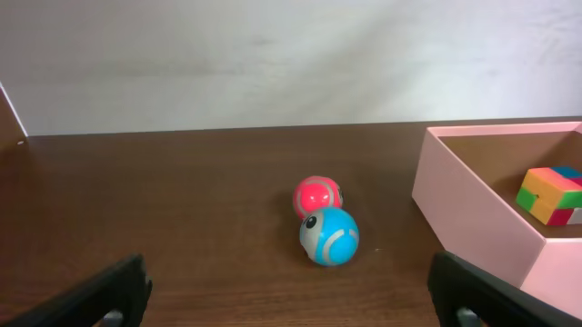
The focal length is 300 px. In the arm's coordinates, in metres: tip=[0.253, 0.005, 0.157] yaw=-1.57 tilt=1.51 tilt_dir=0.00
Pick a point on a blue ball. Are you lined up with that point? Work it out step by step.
Blue ball: pixel (328, 232)
Spot straight below the gripper: below the picture
Gap right in the picture ~ 0.032 m
Gap up in the picture ~ 0.142 m
Picture right, in the arm's axes = (cos(yaw), sin(yaw)) = (cos(-1.57), sin(-1.57)) = (0.001, -1.000)
Picture up, in the arm's axes = (-sin(yaw), cos(yaw)) = (1.000, 0.001)
Move = gap right * picture right + gap up * picture up = 0.032 * (0.001, -1.000) + 0.142 * (1.000, 0.001) = (0.142, -0.032) m
Target = tip + move = (0.253, 0.005) + (0.142, -0.032) = (0.395, -0.027) m
Distance to move = sqrt(0.142**2 + (-0.032)**2) = 0.146 m
Lined up (within 0.02 m)? 0.146 >= 0.02, so no
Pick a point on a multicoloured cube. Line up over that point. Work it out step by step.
Multicoloured cube: pixel (550, 192)
Spot straight below the gripper: below the picture
Gap right in the picture ~ 0.292 m
Gap up in the picture ~ 0.208 m
Picture right, in the arm's axes = (cos(yaw), sin(yaw)) = (cos(-1.57), sin(-1.57)) = (0.001, -1.000)
Picture up, in the arm's axes = (-sin(yaw), cos(yaw)) = (1.000, 0.001)
Move = gap right * picture right + gap up * picture up = 0.292 * (0.001, -1.000) + 0.208 * (1.000, 0.001) = (0.208, -0.292) m
Target = tip + move = (0.253, 0.005) + (0.208, -0.292) = (0.461, -0.287) m
Distance to move = sqrt(0.208**2 + (-0.292)**2) = 0.359 m
Lined up before the move (within 0.02 m)? 0.359 >= 0.02, so no
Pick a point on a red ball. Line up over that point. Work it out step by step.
Red ball: pixel (318, 194)
Spot straight below the gripper: below the picture
Gap right in the picture ~ 0.027 m
Gap up in the picture ~ 0.203 m
Picture right, in the arm's axes = (cos(yaw), sin(yaw)) = (cos(-1.57), sin(-1.57)) = (0.001, -1.000)
Picture up, in the arm's axes = (-sin(yaw), cos(yaw)) = (1.000, 0.001)
Move = gap right * picture right + gap up * picture up = 0.027 * (0.001, -1.000) + 0.203 * (1.000, 0.001) = (0.203, -0.027) m
Target = tip + move = (0.253, 0.005) + (0.203, -0.027) = (0.456, -0.022) m
Distance to move = sqrt(0.203**2 + (-0.027)**2) = 0.205 m
Lined up before the move (within 0.02 m)? 0.205 >= 0.02, so no
